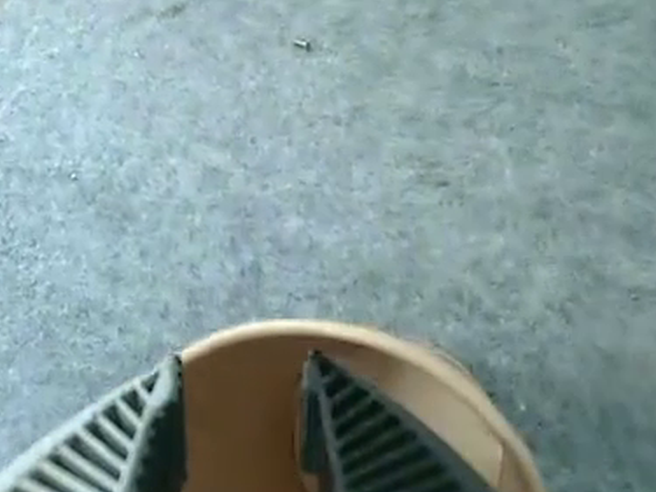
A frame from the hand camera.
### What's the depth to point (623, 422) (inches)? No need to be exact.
8 inches

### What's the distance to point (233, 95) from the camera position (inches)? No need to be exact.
11 inches

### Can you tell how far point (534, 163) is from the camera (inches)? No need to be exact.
9 inches

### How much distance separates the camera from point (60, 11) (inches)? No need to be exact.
13 inches

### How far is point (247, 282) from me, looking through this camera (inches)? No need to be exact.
9 inches

